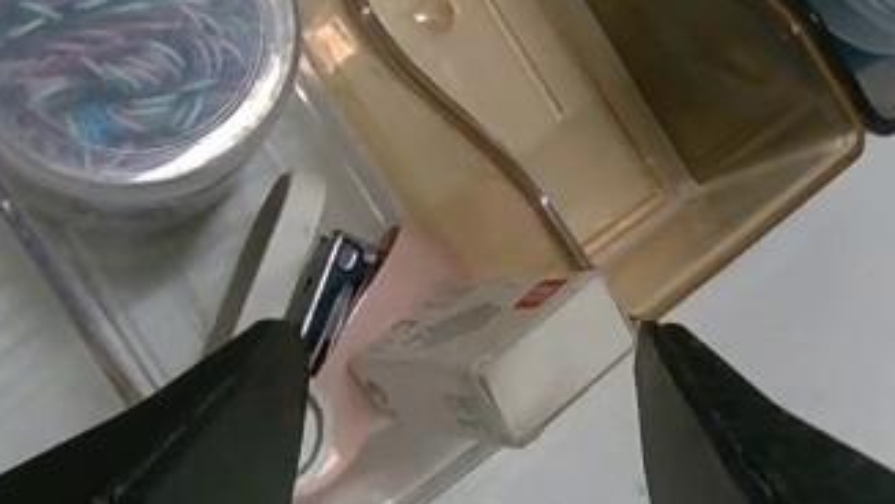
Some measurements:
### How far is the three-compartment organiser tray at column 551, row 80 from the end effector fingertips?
140 millimeters

